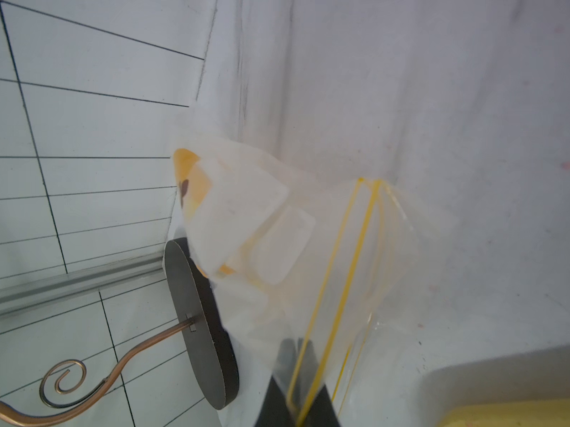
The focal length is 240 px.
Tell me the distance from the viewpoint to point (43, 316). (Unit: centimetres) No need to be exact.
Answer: 40
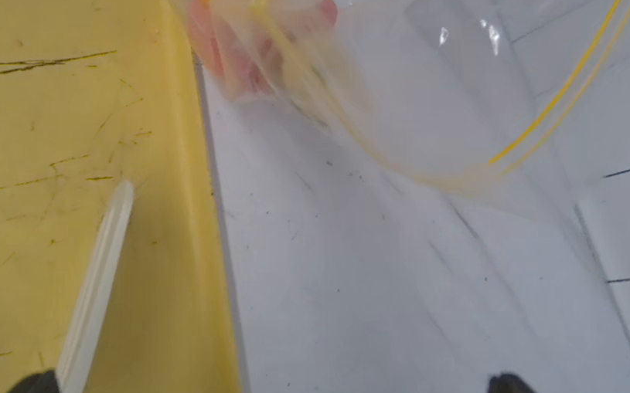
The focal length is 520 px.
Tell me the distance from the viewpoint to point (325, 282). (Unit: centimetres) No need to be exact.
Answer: 29
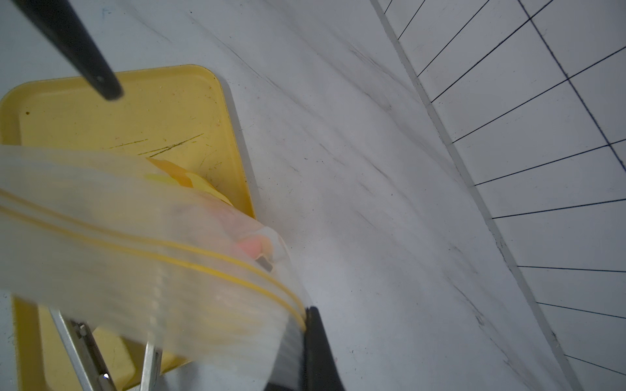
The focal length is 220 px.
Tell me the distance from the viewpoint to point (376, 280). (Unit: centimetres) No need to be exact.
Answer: 28
